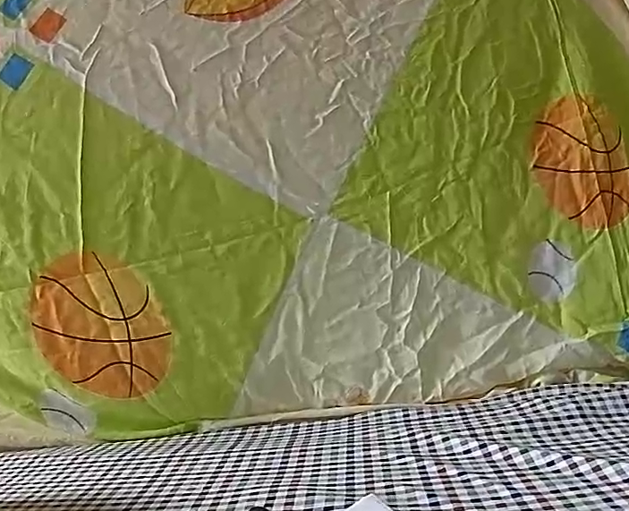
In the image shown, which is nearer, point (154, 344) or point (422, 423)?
point (422, 423)

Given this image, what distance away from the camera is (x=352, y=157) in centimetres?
57.0

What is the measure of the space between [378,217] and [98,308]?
0.302 metres

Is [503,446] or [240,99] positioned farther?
[240,99]

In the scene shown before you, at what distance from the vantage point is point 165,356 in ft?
1.792

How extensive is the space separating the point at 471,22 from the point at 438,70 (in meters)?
0.082

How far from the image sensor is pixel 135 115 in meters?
0.558

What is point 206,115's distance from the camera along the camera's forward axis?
563 millimetres

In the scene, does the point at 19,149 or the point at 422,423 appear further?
the point at 19,149

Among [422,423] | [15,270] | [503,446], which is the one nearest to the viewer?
[503,446]

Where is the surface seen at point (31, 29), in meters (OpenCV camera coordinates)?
(-0.329, -0.291, 0.559)

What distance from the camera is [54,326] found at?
53.8cm

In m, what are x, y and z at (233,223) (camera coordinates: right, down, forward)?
(-0.082, -0.034, 0.557)

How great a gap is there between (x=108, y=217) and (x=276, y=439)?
11.30 inches

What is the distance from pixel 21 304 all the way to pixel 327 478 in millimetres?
380

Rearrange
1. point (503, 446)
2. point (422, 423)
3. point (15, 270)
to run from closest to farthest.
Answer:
point (503, 446), point (422, 423), point (15, 270)

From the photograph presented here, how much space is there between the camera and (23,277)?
0.538m

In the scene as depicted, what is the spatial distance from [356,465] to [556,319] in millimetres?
300

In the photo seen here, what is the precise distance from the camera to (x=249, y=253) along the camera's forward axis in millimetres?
557

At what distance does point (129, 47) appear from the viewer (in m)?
0.565

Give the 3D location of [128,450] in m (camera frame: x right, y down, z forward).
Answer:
(-0.196, 0.192, 0.520)

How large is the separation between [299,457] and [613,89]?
56.4 centimetres

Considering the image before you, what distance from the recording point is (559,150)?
58.0cm
